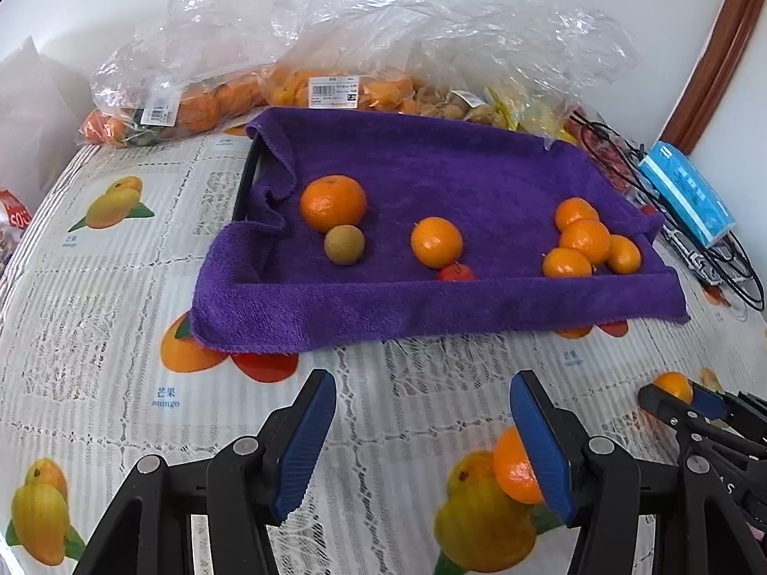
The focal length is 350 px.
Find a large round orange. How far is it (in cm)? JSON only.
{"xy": [331, 199], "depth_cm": 20.7}
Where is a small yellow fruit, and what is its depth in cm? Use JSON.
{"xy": [344, 243], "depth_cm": 20.2}
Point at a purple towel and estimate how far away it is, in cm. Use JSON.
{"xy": [271, 293], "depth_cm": 15.0}
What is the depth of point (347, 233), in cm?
20.4
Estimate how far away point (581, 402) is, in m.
0.196
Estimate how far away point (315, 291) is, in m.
0.157
